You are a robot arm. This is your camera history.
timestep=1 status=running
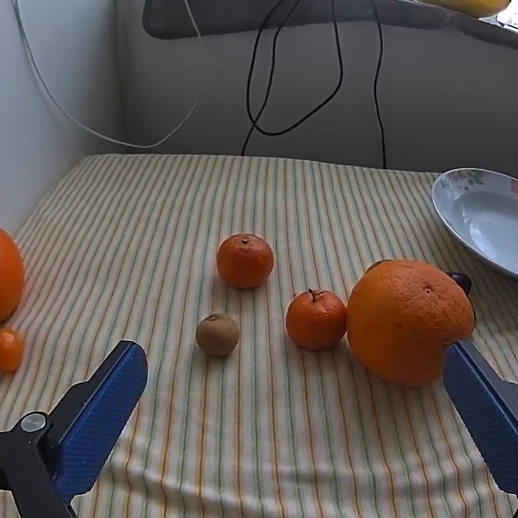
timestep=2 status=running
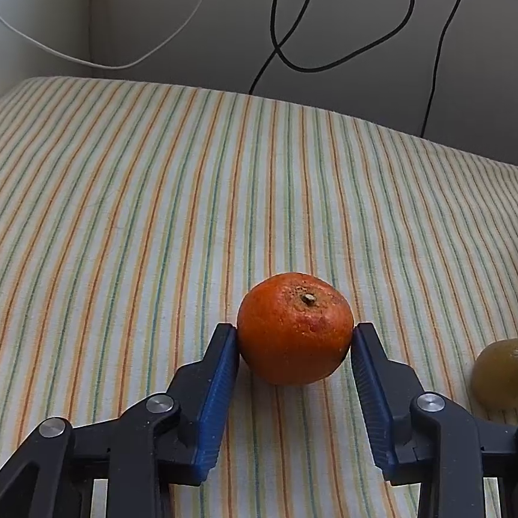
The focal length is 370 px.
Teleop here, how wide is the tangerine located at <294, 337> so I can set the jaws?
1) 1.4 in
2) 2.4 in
1)
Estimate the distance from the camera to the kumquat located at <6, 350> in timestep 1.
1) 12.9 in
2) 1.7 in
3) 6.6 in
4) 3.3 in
3)
